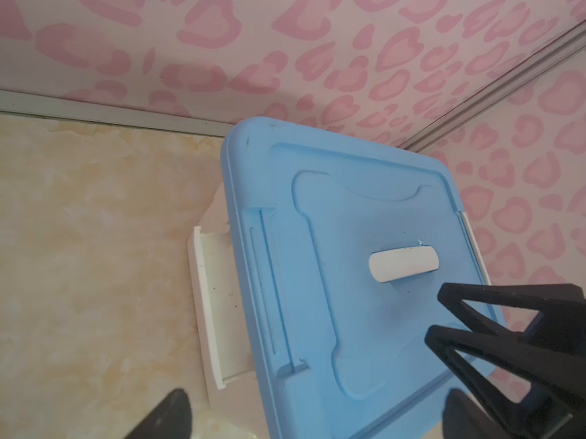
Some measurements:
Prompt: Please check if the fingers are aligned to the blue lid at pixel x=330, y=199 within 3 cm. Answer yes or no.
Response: yes

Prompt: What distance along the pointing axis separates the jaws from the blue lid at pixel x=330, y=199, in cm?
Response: 17.9

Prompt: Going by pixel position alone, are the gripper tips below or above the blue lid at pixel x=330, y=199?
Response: below

